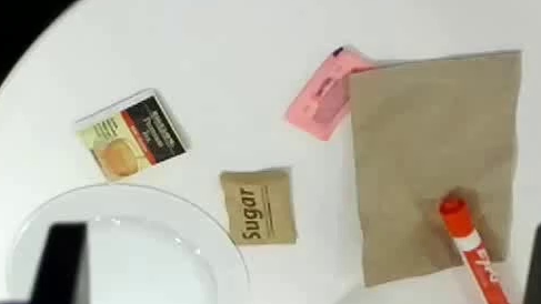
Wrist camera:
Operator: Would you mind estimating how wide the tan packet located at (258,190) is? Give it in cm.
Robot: approx. 4.6 cm
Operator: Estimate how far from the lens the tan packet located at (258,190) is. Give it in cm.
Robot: approx. 57.4 cm
